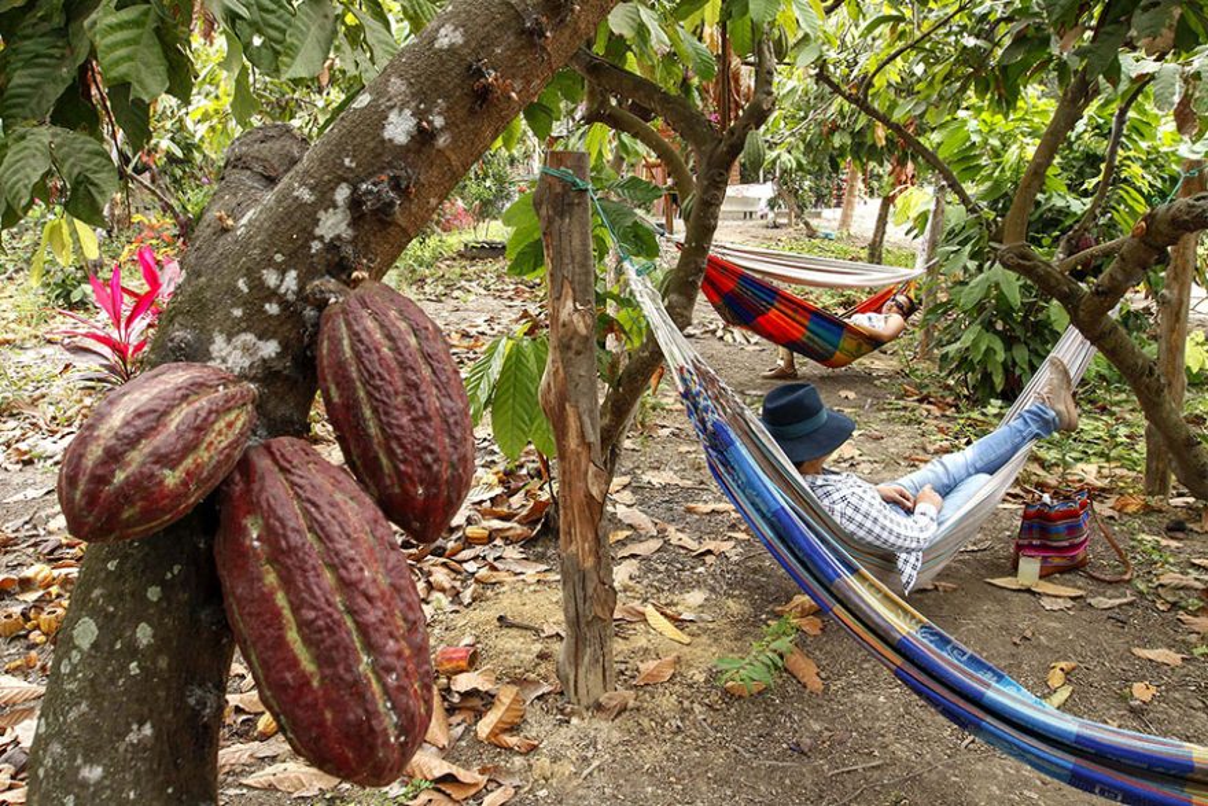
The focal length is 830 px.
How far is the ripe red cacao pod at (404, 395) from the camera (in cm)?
54.9
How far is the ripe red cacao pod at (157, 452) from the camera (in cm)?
47.6
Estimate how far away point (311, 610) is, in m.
0.486
